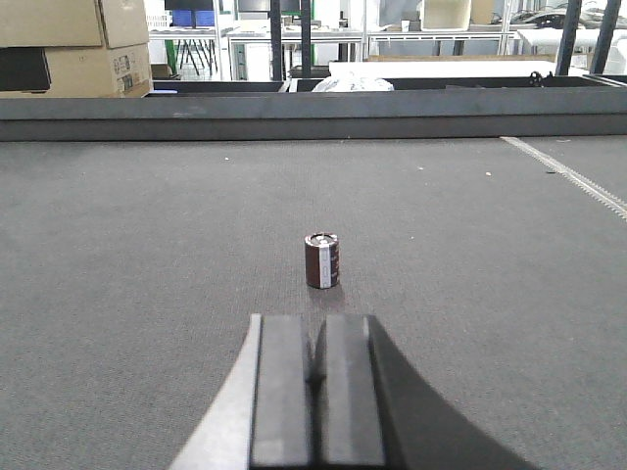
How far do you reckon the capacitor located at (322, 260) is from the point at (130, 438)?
196 millimeters
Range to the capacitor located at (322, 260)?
409 millimeters
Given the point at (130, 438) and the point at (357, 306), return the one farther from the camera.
the point at (357, 306)
